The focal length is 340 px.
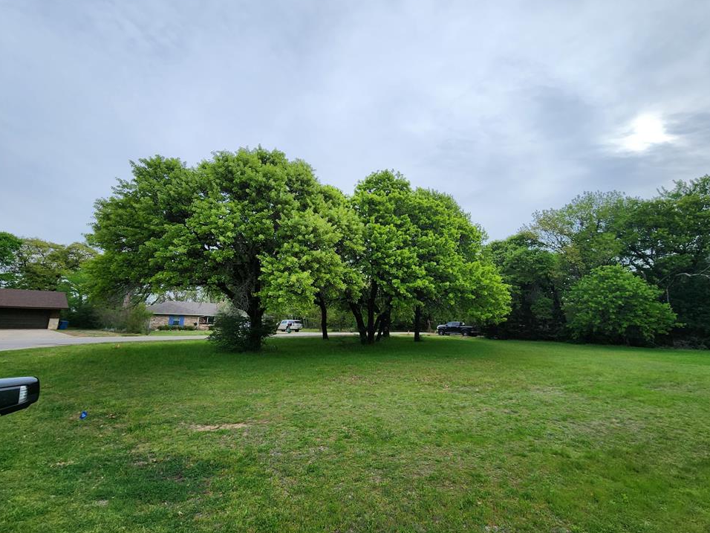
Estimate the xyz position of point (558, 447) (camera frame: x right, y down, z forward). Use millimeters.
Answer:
(3187, 2816, 5275)

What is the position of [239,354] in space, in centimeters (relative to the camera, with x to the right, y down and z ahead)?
(-528, 400, 1584)

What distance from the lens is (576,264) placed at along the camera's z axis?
100 ft

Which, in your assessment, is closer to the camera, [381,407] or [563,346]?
[381,407]

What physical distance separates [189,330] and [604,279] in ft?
157

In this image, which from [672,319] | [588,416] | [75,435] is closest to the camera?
[75,435]

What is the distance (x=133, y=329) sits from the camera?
108 feet

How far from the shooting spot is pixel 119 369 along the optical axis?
11739mm

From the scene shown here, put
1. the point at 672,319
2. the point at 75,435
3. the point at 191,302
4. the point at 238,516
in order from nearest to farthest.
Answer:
the point at 238,516 → the point at 75,435 → the point at 672,319 → the point at 191,302

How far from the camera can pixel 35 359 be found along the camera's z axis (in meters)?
13.1

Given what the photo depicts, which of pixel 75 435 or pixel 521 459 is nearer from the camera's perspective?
pixel 521 459

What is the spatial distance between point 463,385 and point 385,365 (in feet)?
13.7

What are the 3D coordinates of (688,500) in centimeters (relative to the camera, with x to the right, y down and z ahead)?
(372, 261, 373)

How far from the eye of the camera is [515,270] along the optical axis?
32.8 meters

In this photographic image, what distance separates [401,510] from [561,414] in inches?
205

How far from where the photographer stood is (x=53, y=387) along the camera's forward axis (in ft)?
30.0

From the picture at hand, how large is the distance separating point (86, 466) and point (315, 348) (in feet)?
47.5

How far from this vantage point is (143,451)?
509cm

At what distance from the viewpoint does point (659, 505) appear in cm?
362

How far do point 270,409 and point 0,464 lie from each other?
399cm

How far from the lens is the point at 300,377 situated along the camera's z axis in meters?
11.0

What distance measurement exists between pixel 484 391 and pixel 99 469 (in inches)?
327

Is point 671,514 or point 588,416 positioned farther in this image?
point 588,416
